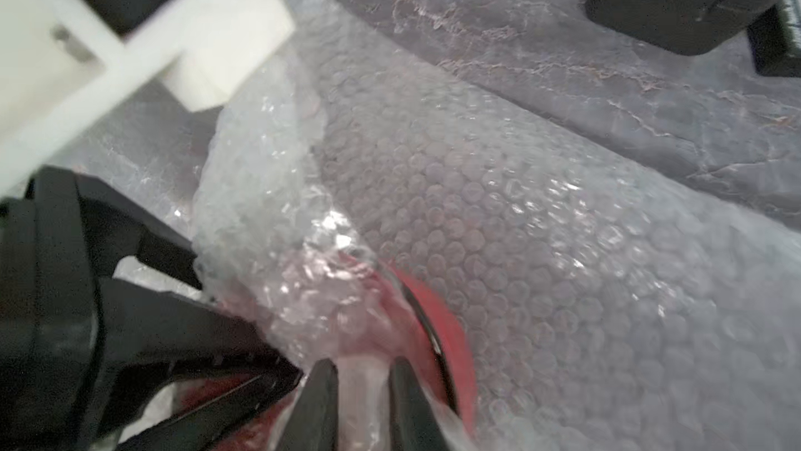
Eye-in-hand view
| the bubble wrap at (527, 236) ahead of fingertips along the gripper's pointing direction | 0.107 meters |
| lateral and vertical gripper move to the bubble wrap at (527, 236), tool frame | right 0.087 meters, down 0.030 meters |
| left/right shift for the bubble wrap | right 0.087 meters |
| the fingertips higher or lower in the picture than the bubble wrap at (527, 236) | lower |
